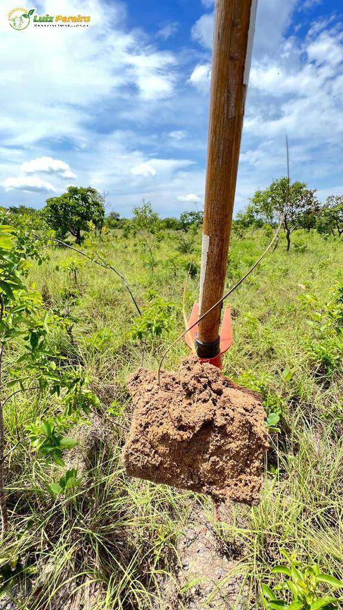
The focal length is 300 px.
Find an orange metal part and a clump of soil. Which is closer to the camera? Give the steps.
Orange metal part: at (223, 334), depth ~ 47.8 cm
Clump of soil: at (197, 432), depth ~ 38.7 cm
Depths: 38.7 < 47.8
Closer to the camera: clump of soil
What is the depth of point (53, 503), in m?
0.581
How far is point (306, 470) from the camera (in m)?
0.627
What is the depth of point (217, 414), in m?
0.383
